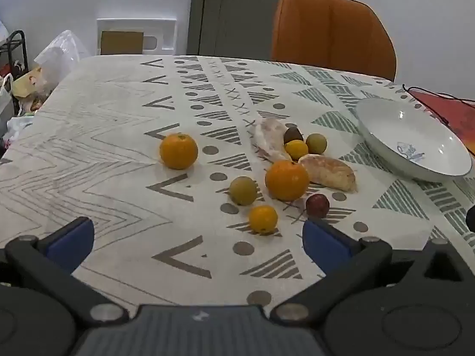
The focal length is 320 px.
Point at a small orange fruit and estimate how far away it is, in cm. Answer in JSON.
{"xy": [178, 149], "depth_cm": 32.2}
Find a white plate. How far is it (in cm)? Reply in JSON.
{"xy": [411, 139], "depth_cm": 43.7}
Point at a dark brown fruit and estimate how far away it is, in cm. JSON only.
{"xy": [292, 133], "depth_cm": 38.3}
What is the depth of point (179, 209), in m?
0.285
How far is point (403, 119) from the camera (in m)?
0.457
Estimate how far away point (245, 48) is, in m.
1.859
